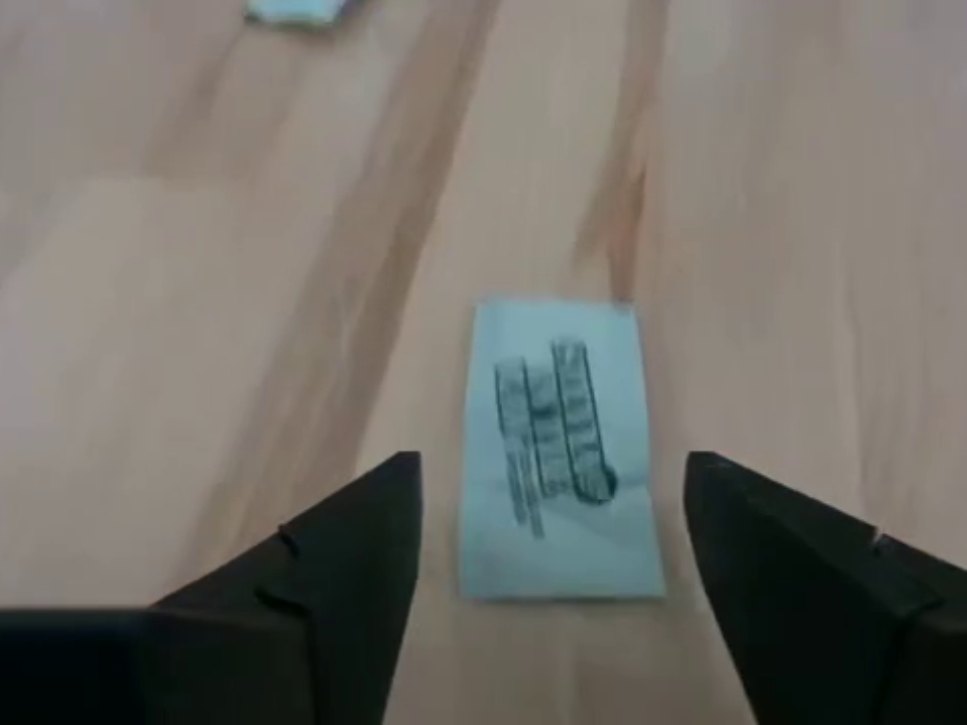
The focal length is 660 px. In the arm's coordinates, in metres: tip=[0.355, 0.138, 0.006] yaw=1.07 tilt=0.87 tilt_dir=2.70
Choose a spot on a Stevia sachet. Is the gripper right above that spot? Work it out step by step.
Stevia sachet: at (557, 448)
Where the gripper would land: (549, 501)
Offset right in the image ≈ 0.002 m
Offset up in the image ≈ 0.010 m
Image right, in the arm's axes = (cos(yaw), sin(yaw)) = (cos(1.07), sin(1.07)) = (0.480, 0.877)
Image up, in the arm's axes = (-sin(yaw), cos(yaw)) = (-0.877, 0.480)
Move = offset right × image right + offset up × image up = 0.002 × (0.480, 0.877) + 0.010 × (-0.877, 0.480) = (-0.008, 0.007) m
New position = tip + move = (0.355, 0.138) + (-0.008, 0.007) = (0.347, 0.145) m
Distance to move = √((-0.008)² + 0.007²) = 0.011 m
Lined up (within 0.02 m)? 0.011 < 0.02, so yes
